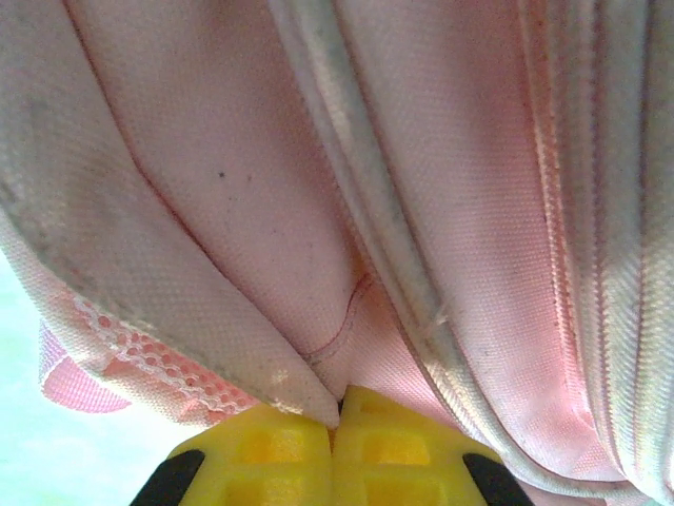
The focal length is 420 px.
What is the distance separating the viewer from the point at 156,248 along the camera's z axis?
7.5 centimetres

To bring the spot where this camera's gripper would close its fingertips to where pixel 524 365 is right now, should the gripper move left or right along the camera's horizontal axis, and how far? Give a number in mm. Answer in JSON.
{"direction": "right", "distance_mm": 52}

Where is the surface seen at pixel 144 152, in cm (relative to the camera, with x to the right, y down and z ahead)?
(-3.5, -2.0, 7.8)

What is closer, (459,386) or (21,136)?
(21,136)

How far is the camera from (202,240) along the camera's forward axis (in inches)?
3.23

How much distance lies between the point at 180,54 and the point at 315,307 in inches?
2.22

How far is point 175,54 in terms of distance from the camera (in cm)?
7.6

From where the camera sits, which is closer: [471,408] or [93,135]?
[93,135]

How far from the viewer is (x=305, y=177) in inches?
3.50

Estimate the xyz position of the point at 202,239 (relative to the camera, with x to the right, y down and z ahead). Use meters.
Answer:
(-0.025, -0.003, 0.082)

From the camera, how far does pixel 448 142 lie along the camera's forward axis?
0.279 feet

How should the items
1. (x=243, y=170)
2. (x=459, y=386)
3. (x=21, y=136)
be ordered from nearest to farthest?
(x=21, y=136) → (x=243, y=170) → (x=459, y=386)

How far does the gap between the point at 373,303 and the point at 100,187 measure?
63 millimetres

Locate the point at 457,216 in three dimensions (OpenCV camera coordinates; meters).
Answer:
(0.028, -0.009, 0.090)

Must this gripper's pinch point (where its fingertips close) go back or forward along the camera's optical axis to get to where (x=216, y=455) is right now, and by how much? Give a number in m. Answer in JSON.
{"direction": "back", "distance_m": 0.031}

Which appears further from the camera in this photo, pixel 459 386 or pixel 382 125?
pixel 459 386

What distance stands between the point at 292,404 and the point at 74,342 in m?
0.044

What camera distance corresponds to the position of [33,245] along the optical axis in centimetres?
6.7

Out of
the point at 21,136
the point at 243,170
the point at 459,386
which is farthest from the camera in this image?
the point at 459,386

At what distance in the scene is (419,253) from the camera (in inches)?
3.57

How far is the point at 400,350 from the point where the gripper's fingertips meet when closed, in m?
0.023

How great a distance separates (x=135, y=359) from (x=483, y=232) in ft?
0.260

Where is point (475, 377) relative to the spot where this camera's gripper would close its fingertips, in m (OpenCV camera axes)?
(0.036, -0.003, 0.012)

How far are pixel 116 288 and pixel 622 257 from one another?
103mm

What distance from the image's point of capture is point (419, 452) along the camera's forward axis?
69 mm

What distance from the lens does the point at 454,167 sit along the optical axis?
87 mm
